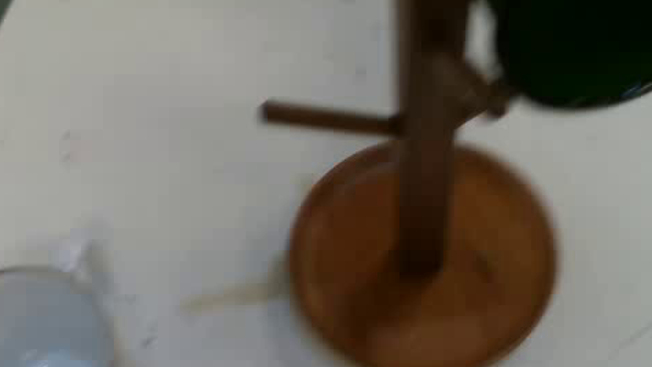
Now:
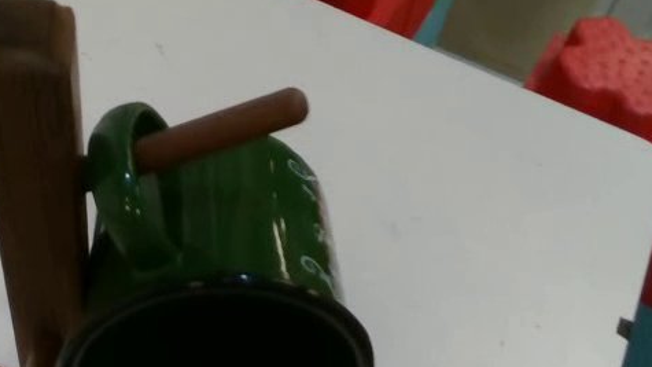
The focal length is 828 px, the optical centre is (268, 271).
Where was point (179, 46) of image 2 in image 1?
out of view
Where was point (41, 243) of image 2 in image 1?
out of view
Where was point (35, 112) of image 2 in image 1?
out of view
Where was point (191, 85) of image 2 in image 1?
out of view
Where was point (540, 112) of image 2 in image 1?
out of view
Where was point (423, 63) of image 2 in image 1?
out of view
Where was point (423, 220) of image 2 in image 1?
out of view
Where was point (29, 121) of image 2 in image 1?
out of view
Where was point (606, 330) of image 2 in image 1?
out of view
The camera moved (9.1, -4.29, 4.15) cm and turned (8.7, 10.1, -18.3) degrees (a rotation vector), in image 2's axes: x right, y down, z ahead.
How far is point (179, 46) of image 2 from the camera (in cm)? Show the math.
Match in image 1: out of view, so can't triangulate
Depth by eye ≈ 67.3 cm
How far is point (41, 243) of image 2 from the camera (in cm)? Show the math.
Match in image 1: out of view, so can't triangulate
Depth by eye ≈ 23.5 cm
